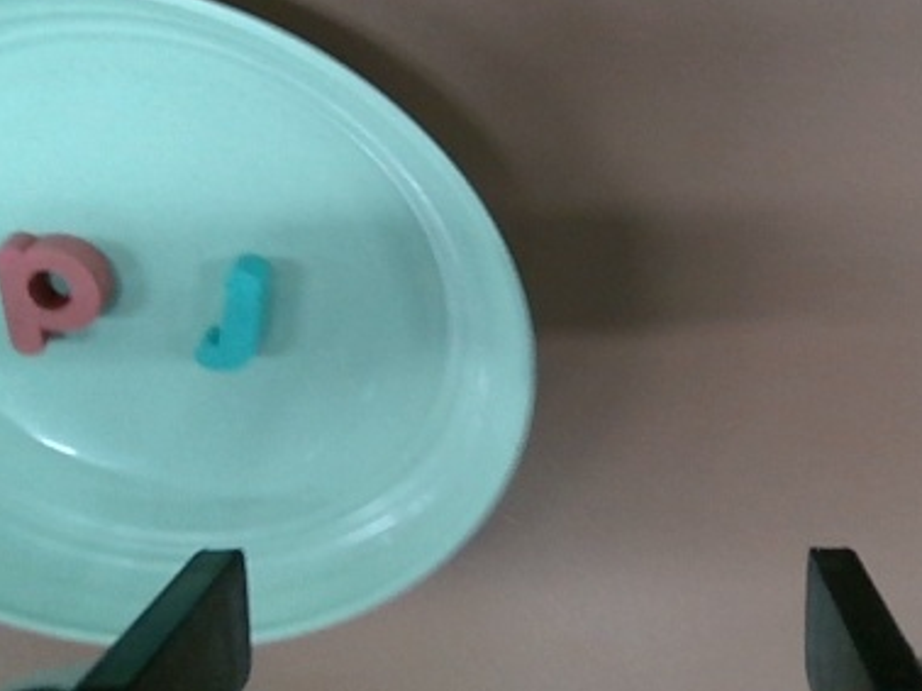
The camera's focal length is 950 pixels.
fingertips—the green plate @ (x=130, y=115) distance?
I estimate 5.5 inches.
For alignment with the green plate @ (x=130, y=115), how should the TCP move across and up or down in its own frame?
It's 3.8 inches to the left and 3.1 inches up in the gripper's frame.
